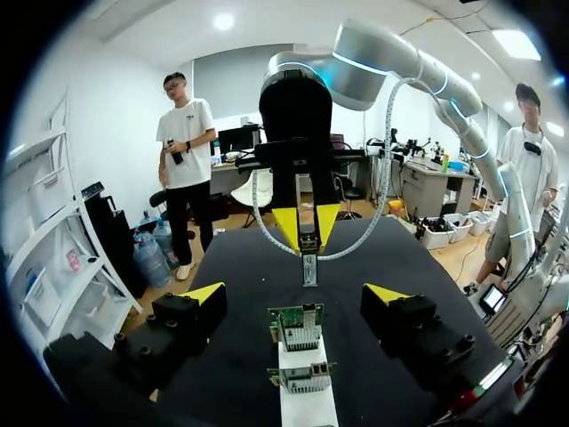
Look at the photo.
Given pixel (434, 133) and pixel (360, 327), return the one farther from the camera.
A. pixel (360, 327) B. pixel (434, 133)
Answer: B. pixel (434, 133)
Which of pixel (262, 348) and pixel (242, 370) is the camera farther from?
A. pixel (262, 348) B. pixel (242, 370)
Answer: A. pixel (262, 348)
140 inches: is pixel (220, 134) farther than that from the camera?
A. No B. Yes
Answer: A. No
